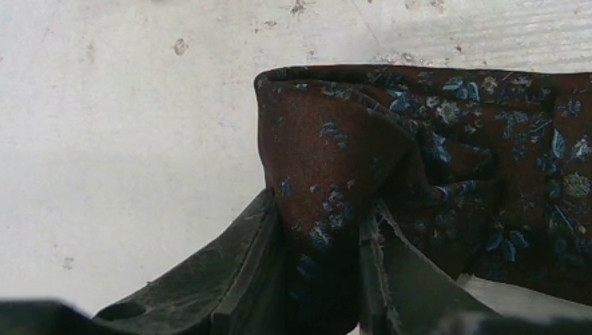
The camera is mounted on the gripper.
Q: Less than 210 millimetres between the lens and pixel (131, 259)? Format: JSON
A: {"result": false}
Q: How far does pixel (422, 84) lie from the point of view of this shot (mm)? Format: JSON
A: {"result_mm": 175}
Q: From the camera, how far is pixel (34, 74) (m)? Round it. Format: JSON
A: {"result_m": 0.31}
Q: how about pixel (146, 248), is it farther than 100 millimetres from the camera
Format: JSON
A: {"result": true}
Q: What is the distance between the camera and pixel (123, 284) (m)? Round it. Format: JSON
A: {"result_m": 0.28}
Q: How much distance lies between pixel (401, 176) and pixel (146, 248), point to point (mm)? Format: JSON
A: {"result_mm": 161}
